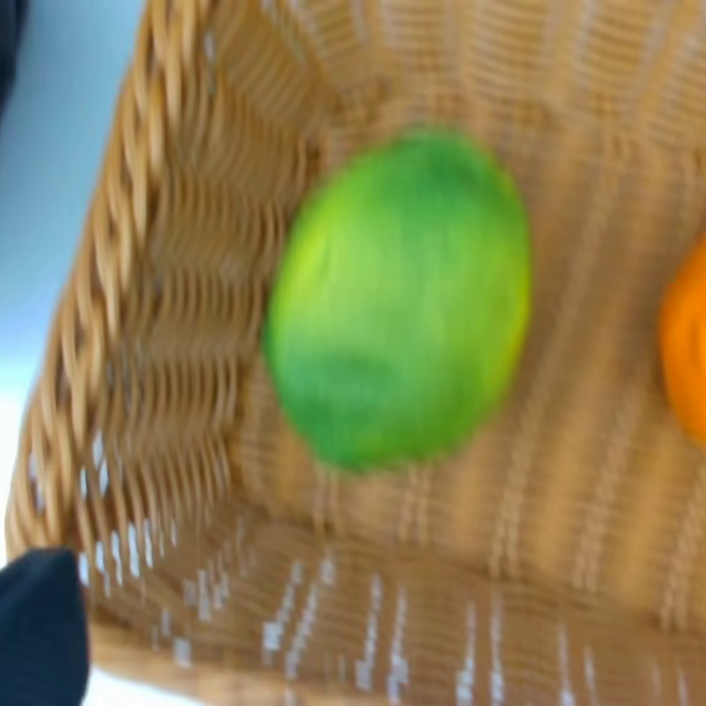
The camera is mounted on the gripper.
Input: The gripper's maximum opening is 2.9 cm. Is the green round fruit at <400, 294> narrow enough to go between the fingers?
Output: Nope
Input: In the picture, is the orange-tan basket at <159, 369> further left or further right than the green round fruit at <400, 294>?
Output: Left
